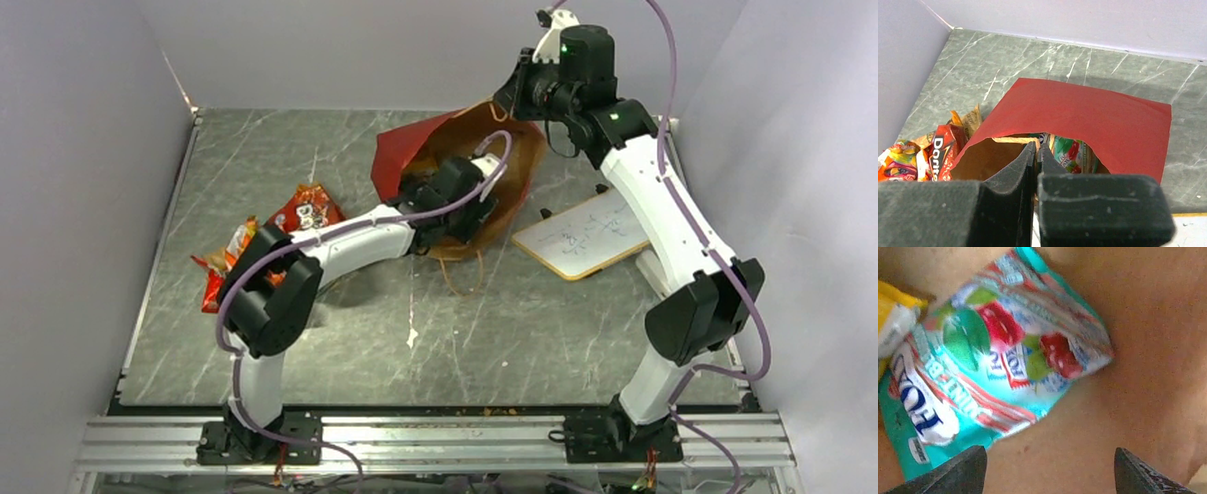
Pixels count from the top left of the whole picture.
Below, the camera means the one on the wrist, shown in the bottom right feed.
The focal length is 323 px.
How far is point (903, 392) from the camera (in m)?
0.218
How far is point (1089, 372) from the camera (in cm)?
20.3
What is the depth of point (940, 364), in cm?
21.1
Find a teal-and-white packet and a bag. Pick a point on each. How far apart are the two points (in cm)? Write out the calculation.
Teal-and-white packet: pixel (997, 365), depth ≈ 20.4 cm
Bag: pixel (997, 349), depth ≈ 20.2 cm
Offset in the image plane ≈ 1.0 cm
Depth offset = 20.4 - 20.2 = 0.2 cm
Total distance = sqrt(offset in the image plane^2 + depth offset^2) = sqrt(1.0^2 + 0.2^2) = 1.0 cm
